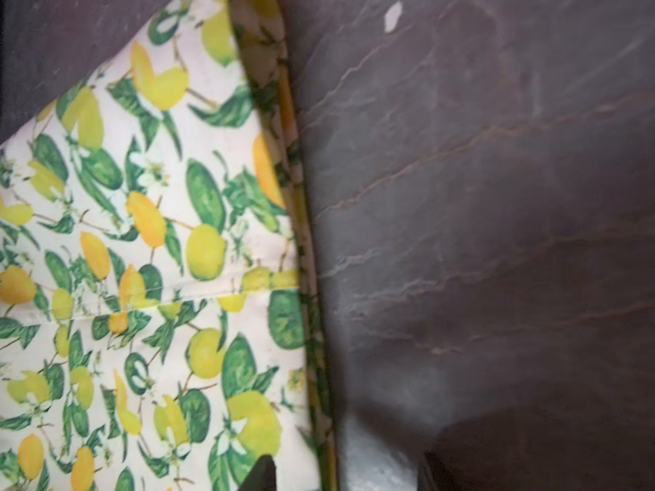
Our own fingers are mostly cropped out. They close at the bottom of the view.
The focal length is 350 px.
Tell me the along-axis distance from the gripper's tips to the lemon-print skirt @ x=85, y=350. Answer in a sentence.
The forward distance from the fingertips along the approach axis to the lemon-print skirt @ x=85, y=350 is 8.4 centimetres.
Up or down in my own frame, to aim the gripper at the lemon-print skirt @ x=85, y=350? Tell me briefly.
Move the gripper down.
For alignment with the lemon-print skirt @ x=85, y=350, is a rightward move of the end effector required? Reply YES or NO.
NO
